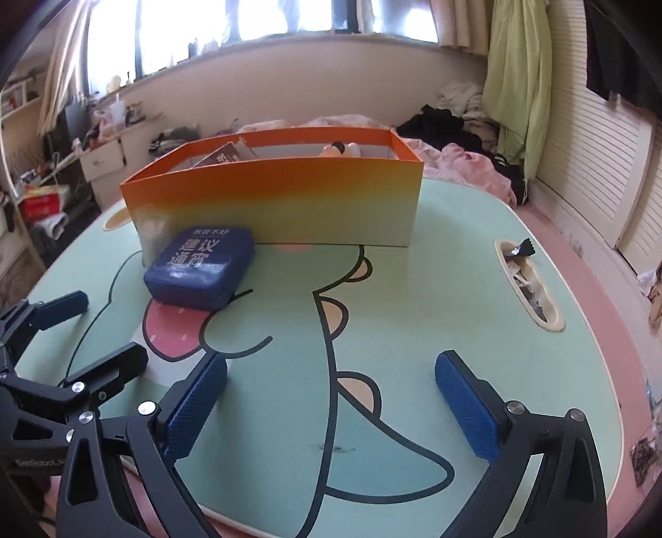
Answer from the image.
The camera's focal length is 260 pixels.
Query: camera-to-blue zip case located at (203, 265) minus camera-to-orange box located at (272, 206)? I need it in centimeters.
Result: approx. -2.6 centimeters
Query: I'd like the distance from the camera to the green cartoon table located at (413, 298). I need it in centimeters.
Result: approx. 16.1 centimeters
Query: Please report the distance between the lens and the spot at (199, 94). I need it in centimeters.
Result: approx. 100.5 centimeters
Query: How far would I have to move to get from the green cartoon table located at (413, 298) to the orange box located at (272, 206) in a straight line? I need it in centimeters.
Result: approx. 11.9 centimeters
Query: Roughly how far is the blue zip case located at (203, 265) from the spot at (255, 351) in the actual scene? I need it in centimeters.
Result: approx. 6.7 centimeters
